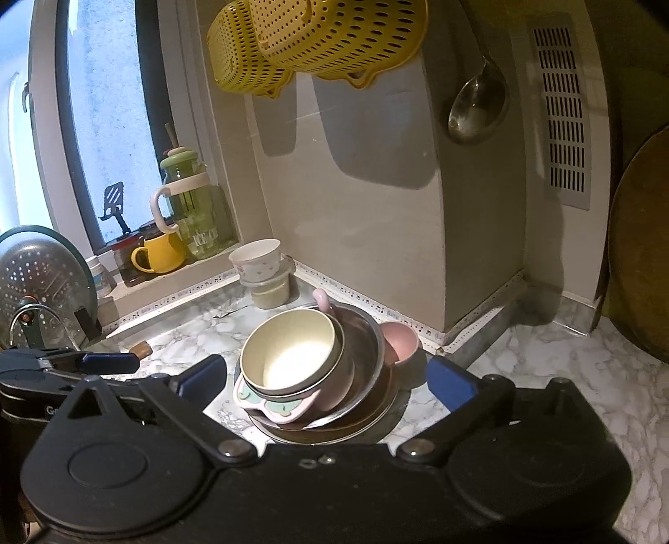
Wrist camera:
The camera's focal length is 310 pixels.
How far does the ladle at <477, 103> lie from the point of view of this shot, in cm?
The camera is 23.5 cm from the ladle at <477, 103>.
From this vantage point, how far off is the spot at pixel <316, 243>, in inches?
I'd estimate 22.0 in.
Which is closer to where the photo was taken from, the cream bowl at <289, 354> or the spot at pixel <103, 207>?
I'd say the cream bowl at <289, 354>.
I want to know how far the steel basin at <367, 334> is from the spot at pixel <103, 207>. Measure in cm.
~64.0 cm
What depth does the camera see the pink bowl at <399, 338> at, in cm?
It's 39.3 cm away.
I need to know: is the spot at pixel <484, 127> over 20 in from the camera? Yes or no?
No.
